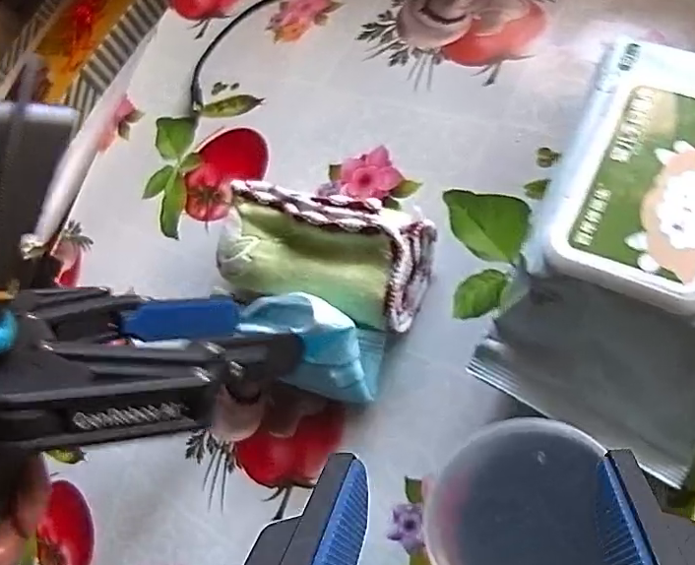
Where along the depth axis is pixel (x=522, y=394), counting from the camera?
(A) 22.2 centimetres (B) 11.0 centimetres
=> A
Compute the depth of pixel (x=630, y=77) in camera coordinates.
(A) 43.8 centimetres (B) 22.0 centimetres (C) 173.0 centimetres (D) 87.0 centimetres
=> B
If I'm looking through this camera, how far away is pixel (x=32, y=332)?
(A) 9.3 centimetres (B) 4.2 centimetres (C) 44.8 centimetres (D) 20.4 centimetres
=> D
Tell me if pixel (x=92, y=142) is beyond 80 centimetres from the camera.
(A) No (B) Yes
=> A
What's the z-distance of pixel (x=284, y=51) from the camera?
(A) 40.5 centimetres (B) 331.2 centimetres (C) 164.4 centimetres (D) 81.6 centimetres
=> A
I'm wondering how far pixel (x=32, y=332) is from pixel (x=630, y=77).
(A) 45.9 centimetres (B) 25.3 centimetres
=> B
